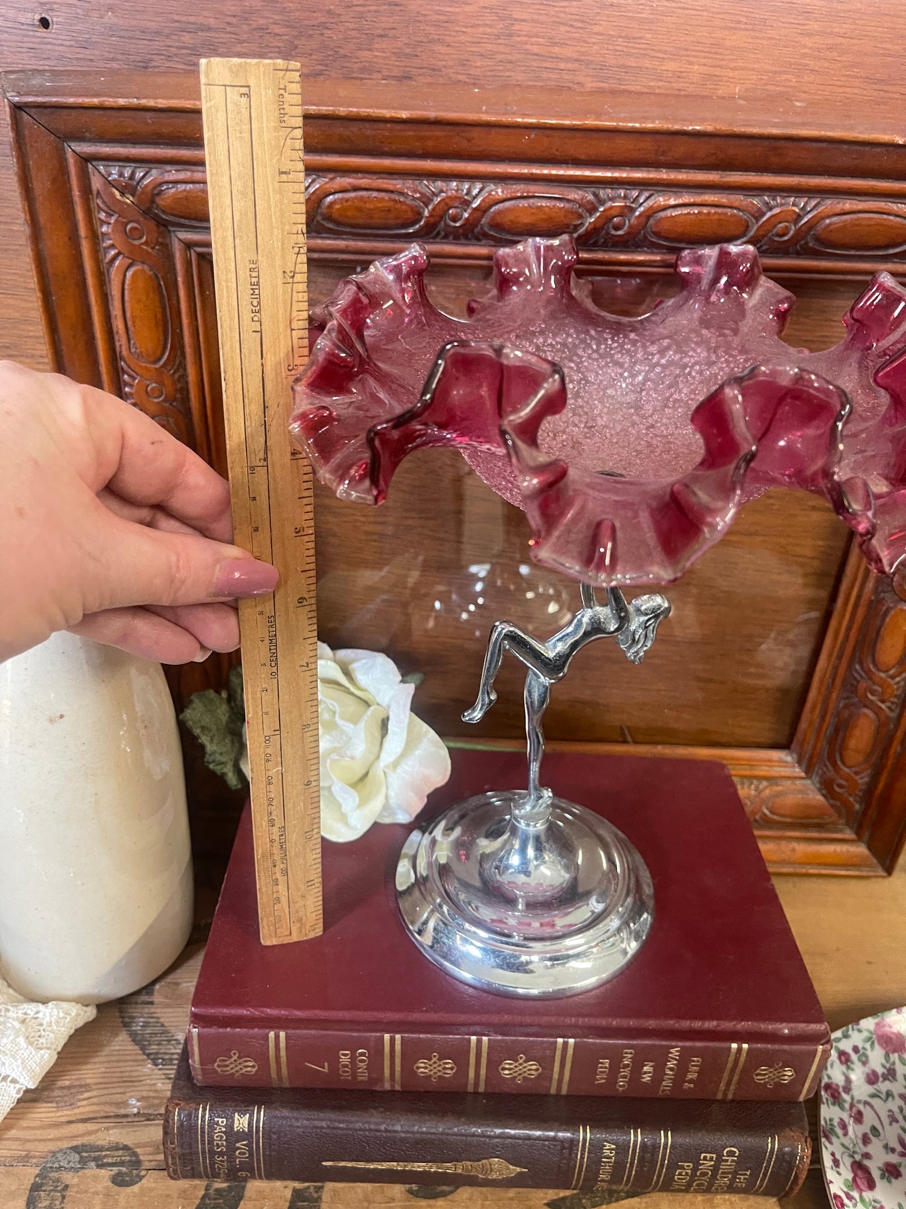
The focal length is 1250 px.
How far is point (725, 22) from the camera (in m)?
0.47
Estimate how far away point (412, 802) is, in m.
0.53
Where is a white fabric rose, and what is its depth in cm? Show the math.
Position in the image: (370, 746)
Edge pixels: (358, 652), (382, 821)
Span in the image = √((382 − 358)² + (821 − 652)²) = 171 px
Real span ≈ 7.3 cm
Depth = focal length × real span ÷ span in the image = 1250 × 7.3 ÷ 171 = 53.4 cm
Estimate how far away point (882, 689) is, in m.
0.57
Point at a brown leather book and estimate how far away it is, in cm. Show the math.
Position in the image: (482, 1139)
Edge pixels: (163, 1129), (806, 1149)
Span in the image = √((806 − 163)² + (1149 − 1129)²) = 643 px
Real span ≈ 23.6 cm
Depth = focal length × real span ÷ span in the image = 1250 × 23.6 ÷ 643 = 45.9 cm
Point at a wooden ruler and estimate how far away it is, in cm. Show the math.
Position in the image: (267, 464)
Edge pixels: (249, 59), (291, 936)
Span in the image = √((291 − 249)² + (936 − 59)²) = 878 px
Real span ≈ 28.8 cm
Depth = focal length × real span ÷ span in the image = 1250 × 28.8 ÷ 878 = 41.0 cm
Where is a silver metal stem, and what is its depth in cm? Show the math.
Position in the image: (534, 845)
Edge pixels: (501, 990), (585, 584)
Span in the image = √((585 − 501)² + (990 − 584)²) = 415 px
Real span ≈ 16.2 cm
Depth = focal length × real span ÷ span in the image = 1250 × 16.2 ÷ 415 = 48.8 cm
